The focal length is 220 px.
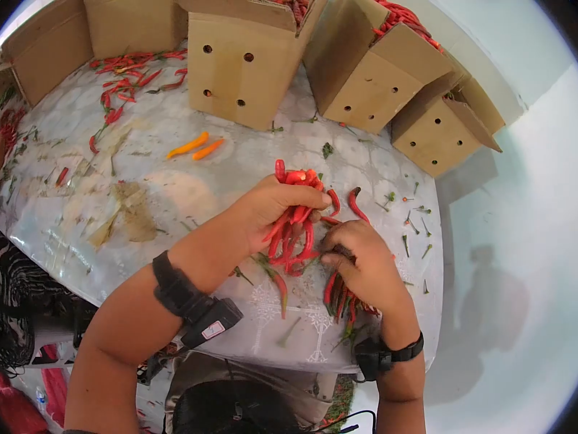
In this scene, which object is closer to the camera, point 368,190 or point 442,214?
point 368,190

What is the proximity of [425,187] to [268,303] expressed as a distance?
44.1cm

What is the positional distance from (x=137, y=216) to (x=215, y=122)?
201 mm

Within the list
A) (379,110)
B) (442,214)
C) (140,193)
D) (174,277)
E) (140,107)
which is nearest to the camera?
(174,277)

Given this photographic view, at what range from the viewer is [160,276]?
17.5 cm

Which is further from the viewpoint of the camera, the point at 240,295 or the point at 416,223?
the point at 416,223

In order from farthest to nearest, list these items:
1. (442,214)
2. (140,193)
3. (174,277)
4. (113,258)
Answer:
(442,214)
(140,193)
(113,258)
(174,277)

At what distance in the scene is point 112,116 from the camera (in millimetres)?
262

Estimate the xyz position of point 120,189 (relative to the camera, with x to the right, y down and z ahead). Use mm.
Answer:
(-235, -40, 243)

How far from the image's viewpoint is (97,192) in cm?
23.4

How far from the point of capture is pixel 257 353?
0.235 metres

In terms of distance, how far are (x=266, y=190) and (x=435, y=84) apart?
382mm

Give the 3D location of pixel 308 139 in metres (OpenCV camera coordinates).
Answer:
(0.035, -0.140, 0.384)

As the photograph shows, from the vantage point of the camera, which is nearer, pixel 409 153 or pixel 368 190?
pixel 368 190

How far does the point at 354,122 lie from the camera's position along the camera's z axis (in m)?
0.427

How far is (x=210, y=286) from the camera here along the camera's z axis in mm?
204

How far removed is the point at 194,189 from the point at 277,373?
362 mm

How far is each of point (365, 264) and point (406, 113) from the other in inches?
13.53

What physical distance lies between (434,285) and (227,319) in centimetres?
39.4

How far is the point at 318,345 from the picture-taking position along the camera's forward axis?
26.1cm

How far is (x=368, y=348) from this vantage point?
237mm

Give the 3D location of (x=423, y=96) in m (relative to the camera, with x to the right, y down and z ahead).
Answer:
(0.263, -0.235, 0.327)

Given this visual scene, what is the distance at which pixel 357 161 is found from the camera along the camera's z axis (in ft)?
1.325
